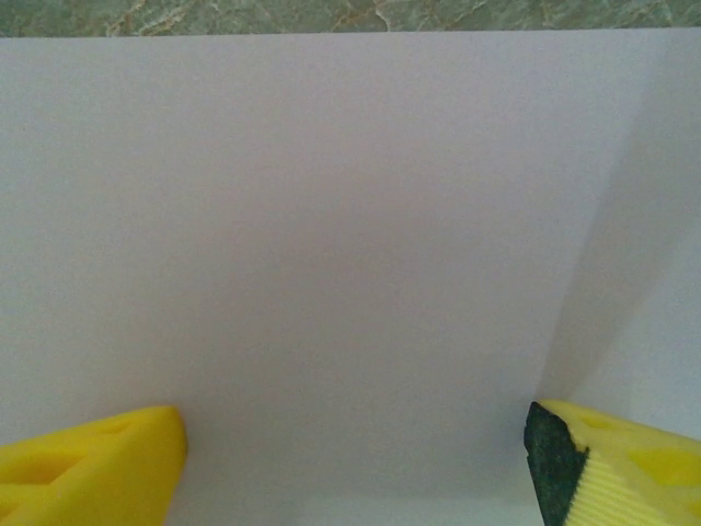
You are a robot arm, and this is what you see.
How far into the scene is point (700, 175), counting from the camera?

9.0 cm.

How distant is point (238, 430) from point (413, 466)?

4.0 cm.

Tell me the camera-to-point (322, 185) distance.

9.0 cm.

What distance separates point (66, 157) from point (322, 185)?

5.4 cm.

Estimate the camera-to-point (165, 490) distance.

8.8 cm.

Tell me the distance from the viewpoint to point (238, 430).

9.5 cm.

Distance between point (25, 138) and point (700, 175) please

14.2 cm.

